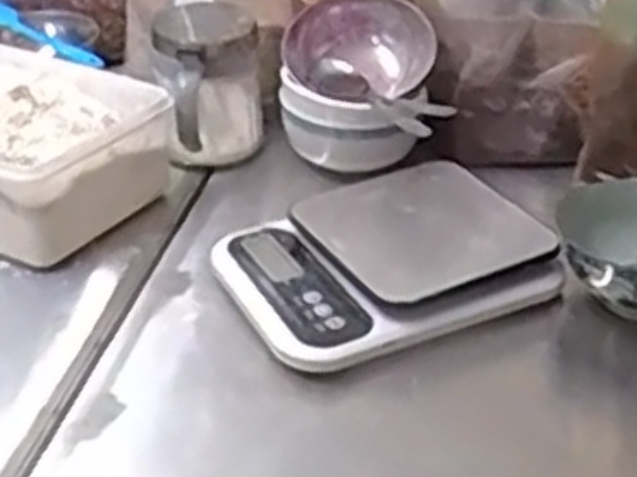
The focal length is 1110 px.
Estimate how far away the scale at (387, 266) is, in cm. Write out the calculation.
Edges: (241, 313), (535, 217)
True span ≈ 20.1 cm
Apparent span = √((535 - 241)² + (313 - 217)²) = 309 px
Depth = focal length · true span / apparent span = 1110 · 20.1 / 309 = 72.2 cm
